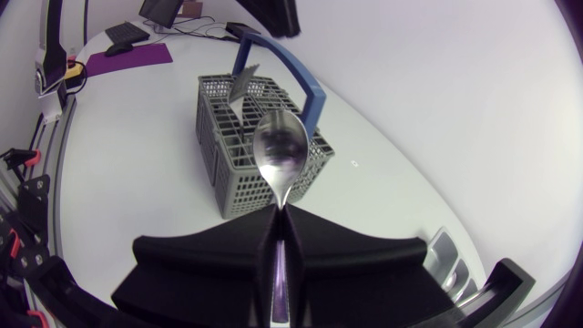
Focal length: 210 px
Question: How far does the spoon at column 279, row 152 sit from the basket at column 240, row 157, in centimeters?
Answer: 11.1

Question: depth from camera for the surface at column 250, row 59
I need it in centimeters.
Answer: 78.3

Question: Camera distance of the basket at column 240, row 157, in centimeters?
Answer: 21.9

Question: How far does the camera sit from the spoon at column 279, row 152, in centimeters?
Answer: 11.6

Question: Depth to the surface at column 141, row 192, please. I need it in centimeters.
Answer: 26.2

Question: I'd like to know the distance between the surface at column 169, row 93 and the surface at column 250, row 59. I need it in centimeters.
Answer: 42.7

